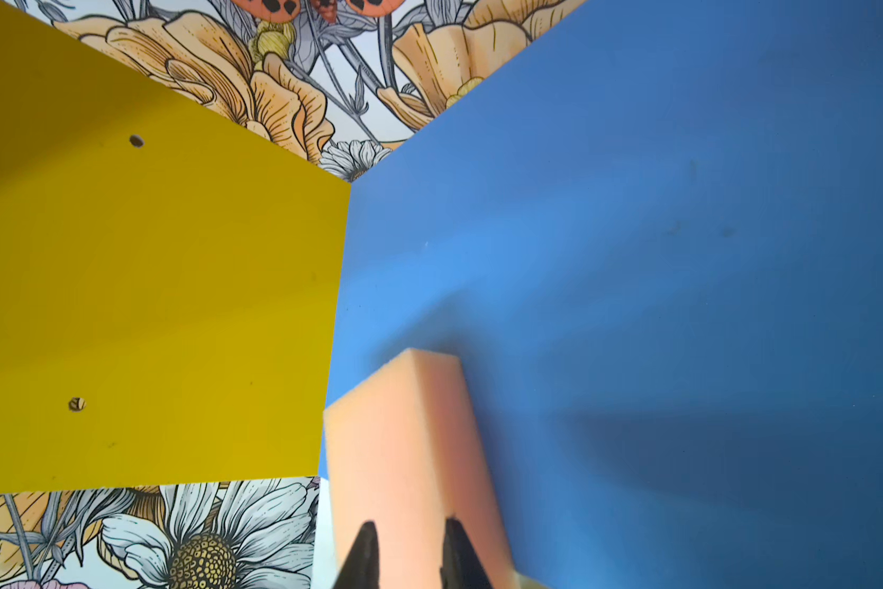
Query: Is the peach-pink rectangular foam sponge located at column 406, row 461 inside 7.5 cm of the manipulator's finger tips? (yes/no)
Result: Yes
